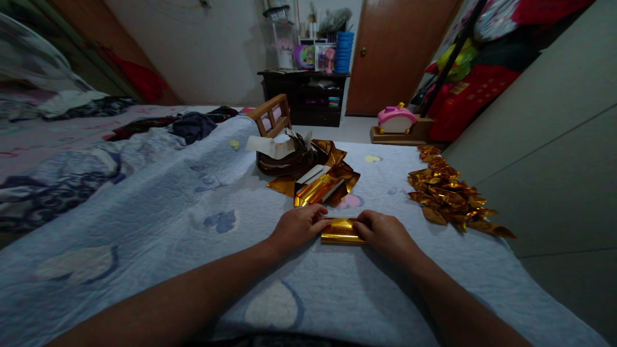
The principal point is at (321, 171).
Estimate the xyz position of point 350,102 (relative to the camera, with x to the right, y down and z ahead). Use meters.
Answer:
(0.426, -1.321, 2.175)

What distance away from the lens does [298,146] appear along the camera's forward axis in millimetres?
406

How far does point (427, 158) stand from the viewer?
508 millimetres

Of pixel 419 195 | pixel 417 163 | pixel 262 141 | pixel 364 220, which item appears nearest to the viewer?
pixel 364 220

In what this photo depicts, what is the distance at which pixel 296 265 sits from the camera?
0.849 ft

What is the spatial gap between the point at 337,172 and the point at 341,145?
217 millimetres

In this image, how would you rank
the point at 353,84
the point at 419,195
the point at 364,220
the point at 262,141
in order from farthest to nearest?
the point at 353,84 → the point at 262,141 → the point at 419,195 → the point at 364,220

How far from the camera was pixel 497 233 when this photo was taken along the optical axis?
1.002 feet

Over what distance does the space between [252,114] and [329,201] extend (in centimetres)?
59.6

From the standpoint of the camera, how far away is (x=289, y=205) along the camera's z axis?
14.36 inches

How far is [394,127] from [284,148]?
909 mm

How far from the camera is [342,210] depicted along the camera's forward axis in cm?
35.1

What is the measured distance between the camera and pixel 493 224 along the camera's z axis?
1.010 ft

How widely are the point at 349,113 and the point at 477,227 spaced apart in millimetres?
2439

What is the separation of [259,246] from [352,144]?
52.0cm

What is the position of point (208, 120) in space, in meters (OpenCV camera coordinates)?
(-0.408, -0.247, 0.543)

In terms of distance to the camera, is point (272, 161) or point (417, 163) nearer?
point (272, 161)

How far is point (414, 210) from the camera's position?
352mm

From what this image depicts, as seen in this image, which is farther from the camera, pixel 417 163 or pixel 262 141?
pixel 417 163

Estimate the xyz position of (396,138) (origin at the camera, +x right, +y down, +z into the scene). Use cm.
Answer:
(56.1, -32.3, 111.3)

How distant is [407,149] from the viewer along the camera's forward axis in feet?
1.860

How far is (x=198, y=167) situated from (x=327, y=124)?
174.4 centimetres
